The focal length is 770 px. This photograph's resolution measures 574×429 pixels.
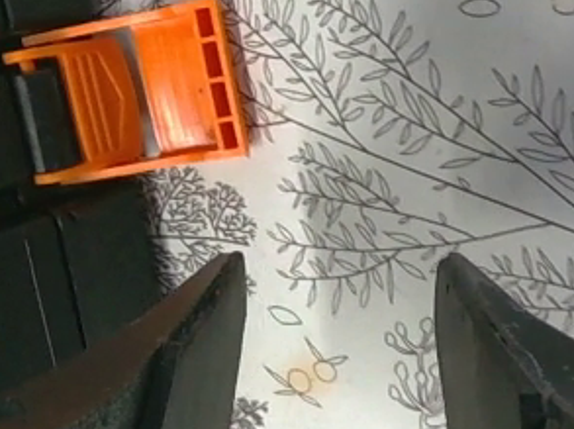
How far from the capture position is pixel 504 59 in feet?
0.471

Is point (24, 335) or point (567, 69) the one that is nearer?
point (567, 69)

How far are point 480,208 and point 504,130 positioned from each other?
0.68 inches

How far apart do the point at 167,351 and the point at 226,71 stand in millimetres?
88

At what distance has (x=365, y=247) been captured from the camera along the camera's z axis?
17.3cm

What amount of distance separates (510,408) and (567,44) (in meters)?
0.077

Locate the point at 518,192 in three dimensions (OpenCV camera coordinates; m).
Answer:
(0.046, -0.004, 0.150)

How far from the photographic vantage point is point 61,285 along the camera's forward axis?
0.177m

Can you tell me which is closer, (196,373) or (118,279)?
(196,373)

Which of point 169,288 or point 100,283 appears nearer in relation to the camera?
point 100,283

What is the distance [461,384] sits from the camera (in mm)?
123

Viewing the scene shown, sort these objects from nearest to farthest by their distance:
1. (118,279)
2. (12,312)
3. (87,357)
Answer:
(87,357), (12,312), (118,279)

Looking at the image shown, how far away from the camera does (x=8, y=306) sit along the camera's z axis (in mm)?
168

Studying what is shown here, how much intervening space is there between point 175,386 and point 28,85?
0.322ft

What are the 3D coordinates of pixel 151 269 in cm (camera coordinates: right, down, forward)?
(-3.5, 1.4, 20.4)

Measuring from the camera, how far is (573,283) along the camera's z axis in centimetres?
14.9

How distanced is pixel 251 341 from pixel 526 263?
78 mm

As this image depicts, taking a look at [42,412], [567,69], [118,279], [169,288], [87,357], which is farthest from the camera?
[169,288]

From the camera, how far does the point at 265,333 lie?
19.8cm

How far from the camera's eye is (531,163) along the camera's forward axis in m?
0.147

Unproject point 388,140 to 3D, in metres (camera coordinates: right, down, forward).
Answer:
(0.022, -0.016, 0.162)

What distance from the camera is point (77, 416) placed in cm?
7.5

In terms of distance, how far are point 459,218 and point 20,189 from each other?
9.7 centimetres
